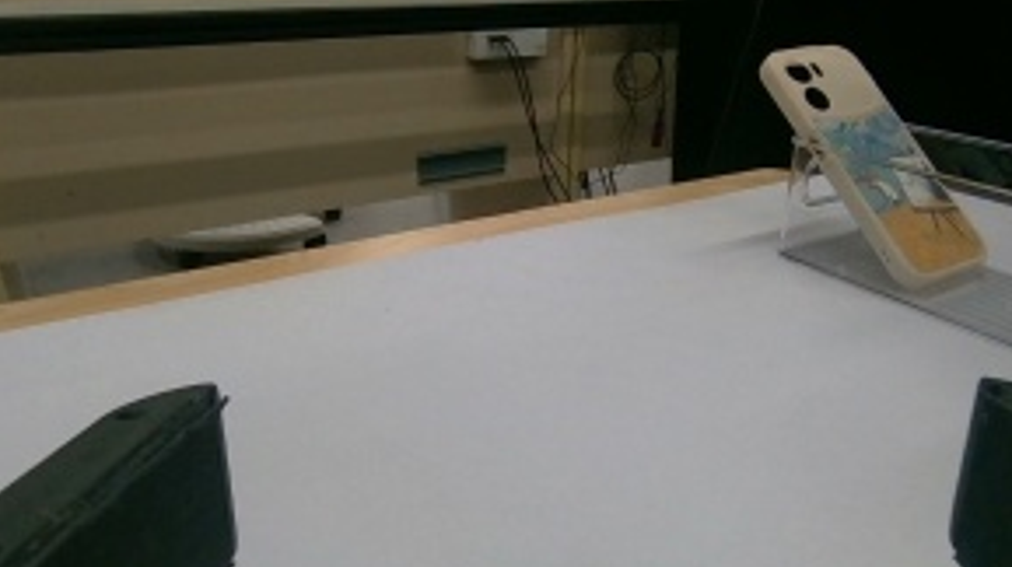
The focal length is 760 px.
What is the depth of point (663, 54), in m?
1.76
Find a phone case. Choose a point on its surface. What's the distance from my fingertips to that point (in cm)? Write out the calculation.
Where the fingertips would meet: pixel (578, 414), depth ≈ 11.4 cm
Phone case: pixel (915, 225), depth ≈ 43.2 cm
Forward = object depth - fingertip depth = 43.2 - 11.4 = 31.8 cm
Right of the fingertips ≈ 22.0 cm
Down from the fingertips ≈ -8.7 cm
Distance = √(forward² + right² + down²) = √(31.8² + 22.0² + (-8.7)²) = 39.6 cm
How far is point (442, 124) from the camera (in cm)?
157.7
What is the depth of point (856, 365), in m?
0.35
